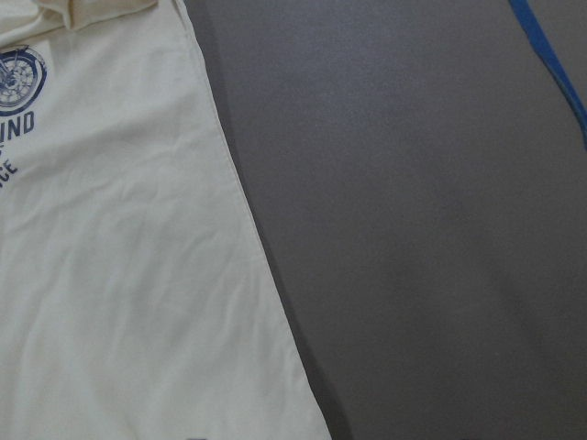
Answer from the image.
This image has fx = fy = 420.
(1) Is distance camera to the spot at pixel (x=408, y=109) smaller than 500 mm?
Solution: Yes
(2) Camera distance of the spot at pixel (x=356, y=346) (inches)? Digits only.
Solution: 8.4
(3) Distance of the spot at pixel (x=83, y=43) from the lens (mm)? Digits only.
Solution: 287
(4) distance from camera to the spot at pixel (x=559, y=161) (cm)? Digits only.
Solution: 22.4
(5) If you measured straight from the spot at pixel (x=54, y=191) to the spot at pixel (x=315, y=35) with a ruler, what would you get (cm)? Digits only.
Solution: 18.7
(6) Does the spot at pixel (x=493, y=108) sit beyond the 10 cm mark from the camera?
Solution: Yes
